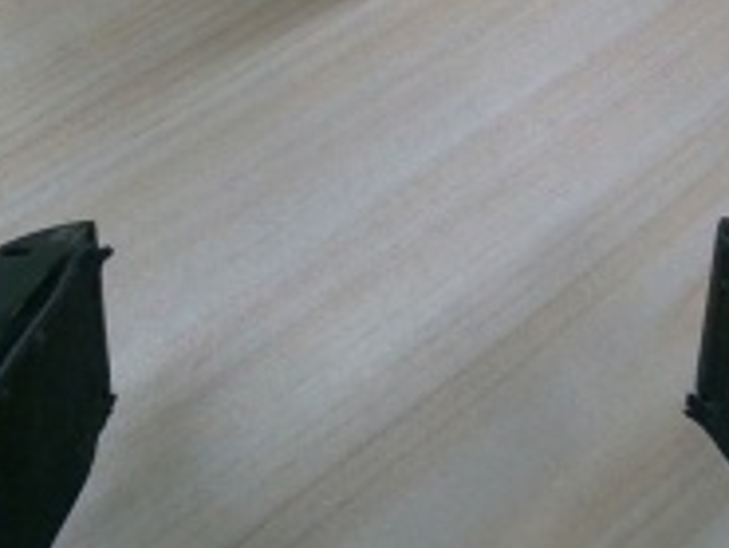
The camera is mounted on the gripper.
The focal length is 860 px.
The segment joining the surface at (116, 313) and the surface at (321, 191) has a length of 4 cm.
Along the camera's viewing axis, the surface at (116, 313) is 13 cm out.
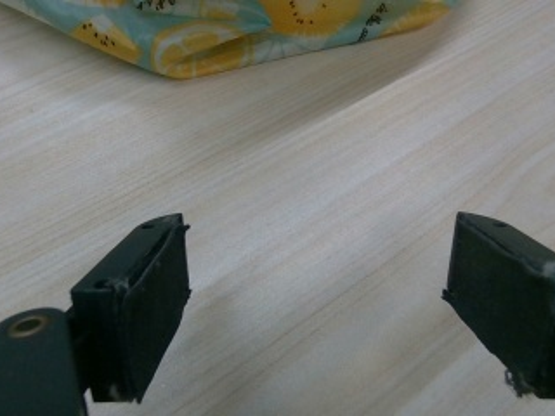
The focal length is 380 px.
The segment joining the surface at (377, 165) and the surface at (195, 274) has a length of 8 cm.
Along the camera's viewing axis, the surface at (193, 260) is 13 cm out.
